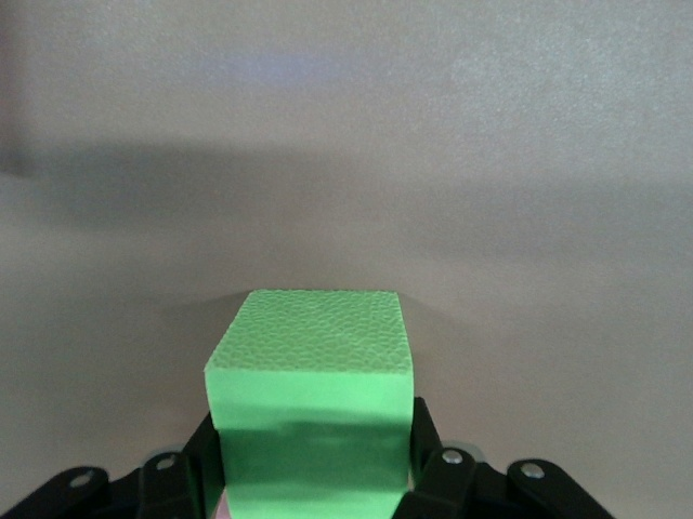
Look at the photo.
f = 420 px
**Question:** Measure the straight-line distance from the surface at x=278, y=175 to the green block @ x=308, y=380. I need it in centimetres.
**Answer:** 7.8

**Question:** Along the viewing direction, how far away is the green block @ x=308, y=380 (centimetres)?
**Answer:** 12.4

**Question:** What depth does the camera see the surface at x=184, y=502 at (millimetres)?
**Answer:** 89

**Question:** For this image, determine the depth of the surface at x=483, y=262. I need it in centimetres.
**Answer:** 16.9

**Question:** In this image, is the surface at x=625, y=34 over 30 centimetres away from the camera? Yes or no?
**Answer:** No.

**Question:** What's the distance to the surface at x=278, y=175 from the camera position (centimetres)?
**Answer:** 16.0

